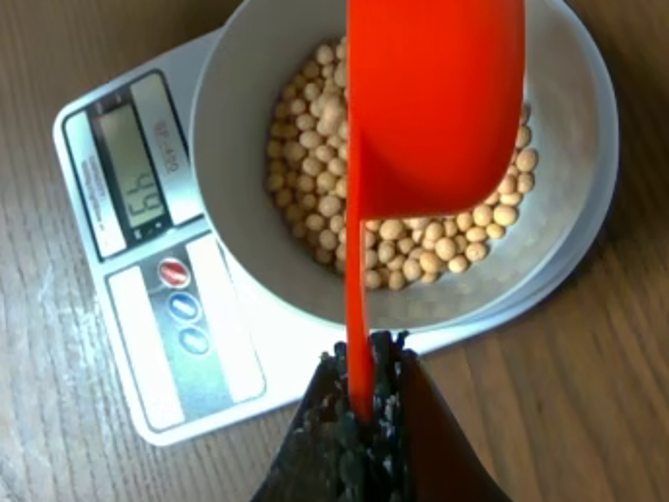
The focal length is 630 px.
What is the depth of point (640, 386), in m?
0.238
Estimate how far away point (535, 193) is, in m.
0.207
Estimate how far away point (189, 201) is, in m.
0.257
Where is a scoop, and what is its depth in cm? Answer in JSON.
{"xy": [438, 22], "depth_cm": 9.8}
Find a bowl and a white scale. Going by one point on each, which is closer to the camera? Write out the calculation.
Bowl: at (290, 16), depth ≈ 20.9 cm
White scale: at (216, 349), depth ≈ 24.8 cm
Comparison: 20.9 < 24.8
Answer: bowl
